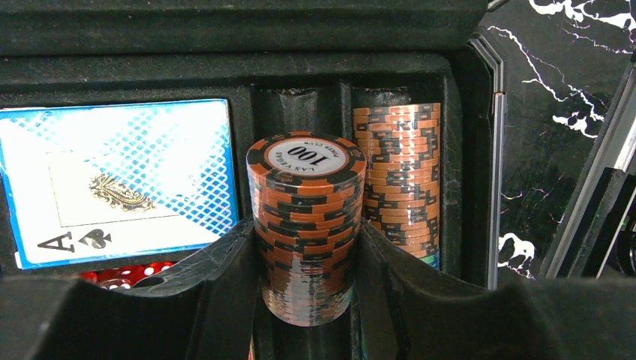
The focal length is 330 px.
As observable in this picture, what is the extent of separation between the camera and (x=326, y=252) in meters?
0.107

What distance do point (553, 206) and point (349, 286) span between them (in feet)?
0.558

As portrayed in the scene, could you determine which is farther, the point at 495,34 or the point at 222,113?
the point at 495,34

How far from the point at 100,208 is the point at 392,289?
12.4 centimetres

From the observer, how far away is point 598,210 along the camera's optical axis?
21.9 cm

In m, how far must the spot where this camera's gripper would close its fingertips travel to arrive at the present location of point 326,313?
0.042

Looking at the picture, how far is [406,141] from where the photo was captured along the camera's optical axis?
13.6cm

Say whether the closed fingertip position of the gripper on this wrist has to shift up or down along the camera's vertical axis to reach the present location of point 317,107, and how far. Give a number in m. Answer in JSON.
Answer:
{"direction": "up", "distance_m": 0.055}

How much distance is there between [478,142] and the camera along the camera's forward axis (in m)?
0.145

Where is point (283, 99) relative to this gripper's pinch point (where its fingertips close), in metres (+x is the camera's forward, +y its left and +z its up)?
(0.011, 0.012, 0.059)

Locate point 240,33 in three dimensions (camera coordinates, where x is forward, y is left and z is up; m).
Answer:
(0.111, 0.025, 0.052)

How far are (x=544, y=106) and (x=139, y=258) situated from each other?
0.241 meters

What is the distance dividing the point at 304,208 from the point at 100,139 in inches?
3.73

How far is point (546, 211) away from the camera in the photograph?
8.27 inches

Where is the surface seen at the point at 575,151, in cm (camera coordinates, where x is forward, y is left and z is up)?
(20.7, -17.1, 2.1)

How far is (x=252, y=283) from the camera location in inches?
4.55

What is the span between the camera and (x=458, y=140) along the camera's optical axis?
0.152 metres

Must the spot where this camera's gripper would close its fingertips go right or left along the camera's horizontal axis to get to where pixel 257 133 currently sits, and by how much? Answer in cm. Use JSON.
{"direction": "left", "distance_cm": 2.3}

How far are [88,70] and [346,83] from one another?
101mm

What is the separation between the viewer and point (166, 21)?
102 mm

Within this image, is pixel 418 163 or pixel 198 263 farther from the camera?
pixel 418 163

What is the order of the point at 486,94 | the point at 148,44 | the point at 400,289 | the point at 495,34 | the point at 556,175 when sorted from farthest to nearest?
the point at 556,175, the point at 495,34, the point at 486,94, the point at 148,44, the point at 400,289

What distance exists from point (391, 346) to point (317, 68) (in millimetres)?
102

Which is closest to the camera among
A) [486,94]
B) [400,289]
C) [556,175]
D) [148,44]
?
[400,289]

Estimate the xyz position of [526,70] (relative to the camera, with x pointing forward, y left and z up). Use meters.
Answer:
(0.192, -0.129, 0.068)

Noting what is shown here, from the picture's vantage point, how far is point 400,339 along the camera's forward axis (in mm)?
67
